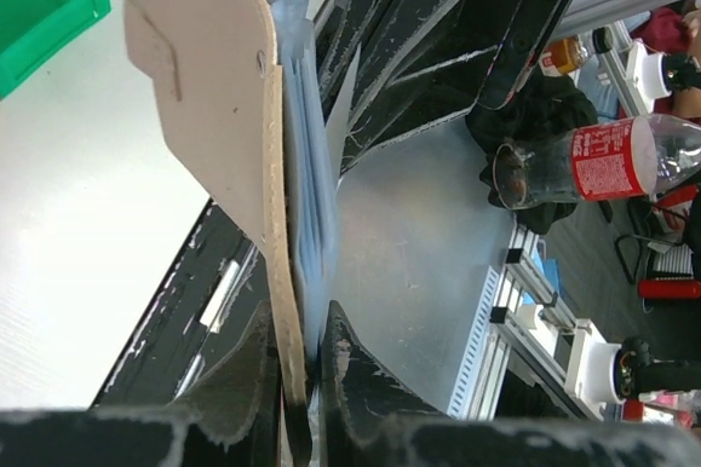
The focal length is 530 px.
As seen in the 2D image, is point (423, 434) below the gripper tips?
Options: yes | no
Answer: yes
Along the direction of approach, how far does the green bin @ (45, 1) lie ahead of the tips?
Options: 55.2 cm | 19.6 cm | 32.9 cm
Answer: 32.9 cm
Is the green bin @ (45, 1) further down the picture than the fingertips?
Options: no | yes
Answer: no
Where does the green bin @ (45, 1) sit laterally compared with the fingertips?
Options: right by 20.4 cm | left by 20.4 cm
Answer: left by 20.4 cm
